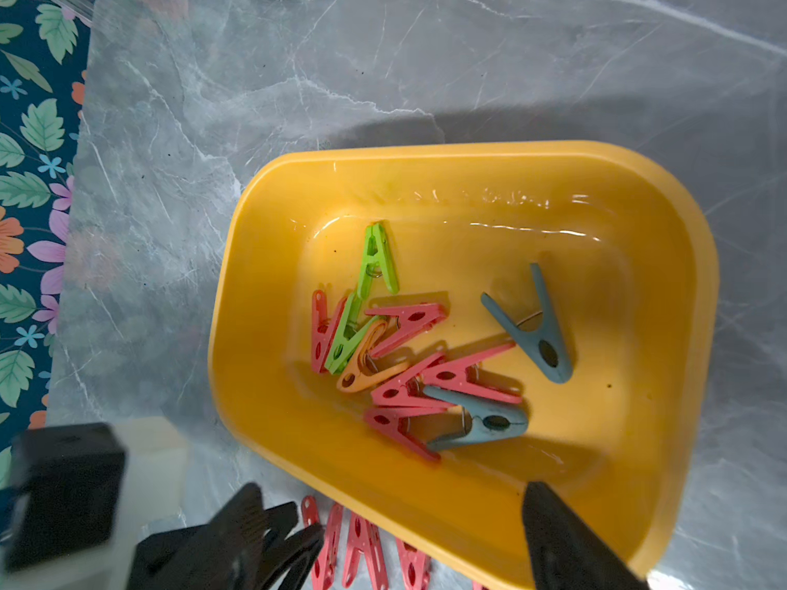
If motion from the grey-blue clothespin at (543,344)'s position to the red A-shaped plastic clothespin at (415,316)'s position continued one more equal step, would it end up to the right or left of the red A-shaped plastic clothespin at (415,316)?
left
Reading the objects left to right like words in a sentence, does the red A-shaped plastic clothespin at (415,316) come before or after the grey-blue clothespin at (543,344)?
before
